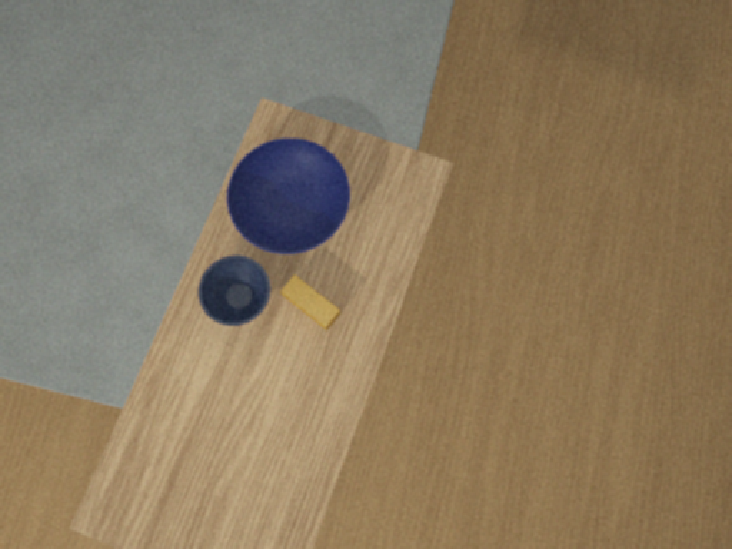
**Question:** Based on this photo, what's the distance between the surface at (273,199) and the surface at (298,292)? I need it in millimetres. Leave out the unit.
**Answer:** 144

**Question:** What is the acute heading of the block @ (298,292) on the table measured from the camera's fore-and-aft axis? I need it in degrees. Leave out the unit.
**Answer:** 50

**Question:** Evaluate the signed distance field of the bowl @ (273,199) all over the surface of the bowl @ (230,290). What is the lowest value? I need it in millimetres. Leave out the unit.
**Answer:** 17

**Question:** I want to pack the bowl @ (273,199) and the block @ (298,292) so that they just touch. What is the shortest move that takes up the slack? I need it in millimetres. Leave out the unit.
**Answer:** 26

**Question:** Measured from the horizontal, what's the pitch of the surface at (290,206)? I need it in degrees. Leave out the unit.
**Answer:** 0

